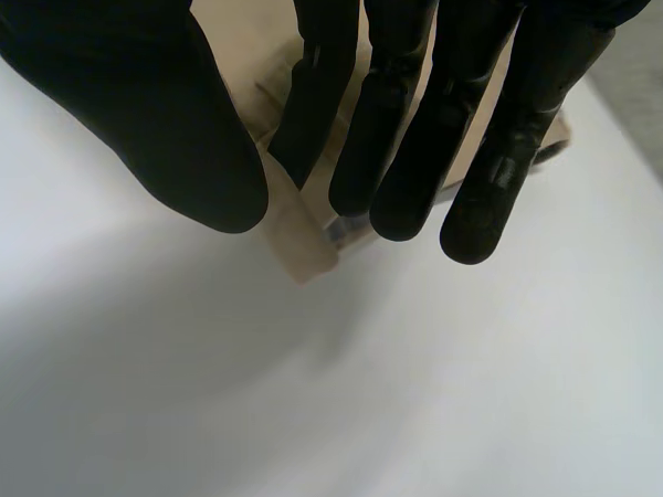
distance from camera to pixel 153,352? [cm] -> 26.4
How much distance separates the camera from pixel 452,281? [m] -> 0.356
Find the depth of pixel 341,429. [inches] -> 11.3
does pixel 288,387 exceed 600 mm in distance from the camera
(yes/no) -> No
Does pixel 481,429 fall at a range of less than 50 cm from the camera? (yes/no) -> Yes
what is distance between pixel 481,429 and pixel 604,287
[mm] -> 199
